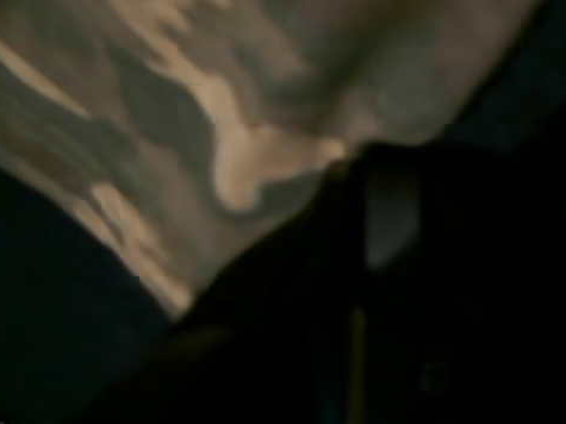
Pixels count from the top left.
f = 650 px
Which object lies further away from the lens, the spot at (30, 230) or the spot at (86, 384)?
spot at (86, 384)
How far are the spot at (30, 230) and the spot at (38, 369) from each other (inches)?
4.3
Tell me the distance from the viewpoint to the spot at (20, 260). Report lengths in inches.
10.6
